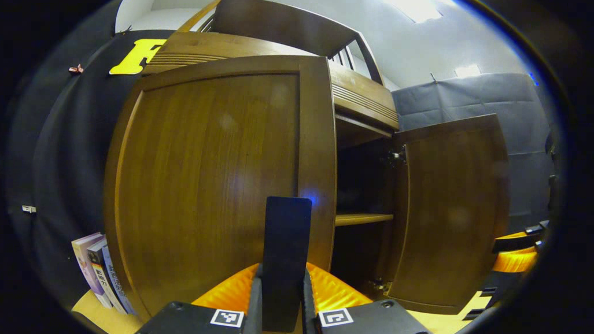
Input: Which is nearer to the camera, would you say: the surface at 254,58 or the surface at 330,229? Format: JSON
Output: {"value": "surface at 330,229"}
